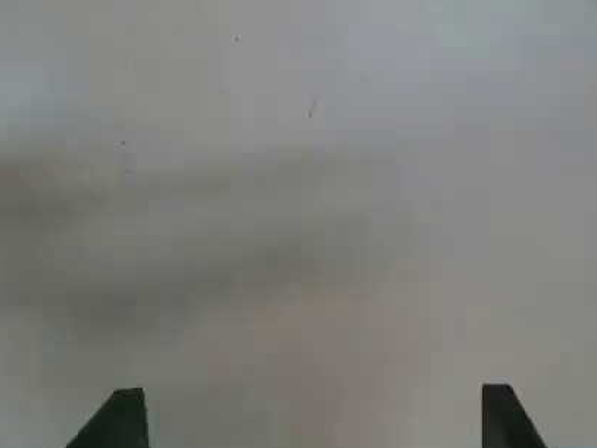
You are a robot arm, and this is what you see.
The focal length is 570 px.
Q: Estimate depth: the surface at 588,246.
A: 0.555 metres or so.
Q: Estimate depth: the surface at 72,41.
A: 0.565 metres or so.
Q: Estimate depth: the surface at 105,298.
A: 0.624 metres or so.
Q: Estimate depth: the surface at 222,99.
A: 0.562 metres or so.
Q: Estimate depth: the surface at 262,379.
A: 0.626 metres or so.
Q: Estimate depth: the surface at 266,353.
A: 0.619 metres or so.
